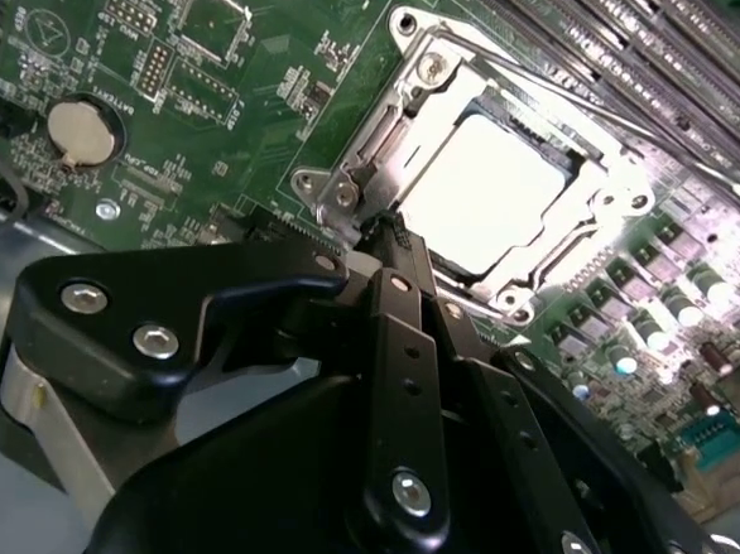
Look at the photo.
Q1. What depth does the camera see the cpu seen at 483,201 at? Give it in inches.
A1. 6.3 in.

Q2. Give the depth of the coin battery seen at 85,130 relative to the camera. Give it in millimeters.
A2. Estimated at 151 mm.

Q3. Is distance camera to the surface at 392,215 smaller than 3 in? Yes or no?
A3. No

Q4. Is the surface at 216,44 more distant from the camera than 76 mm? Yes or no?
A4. Yes

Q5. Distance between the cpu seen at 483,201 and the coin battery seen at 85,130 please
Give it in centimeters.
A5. Roughly 12.5 cm in a straight line.

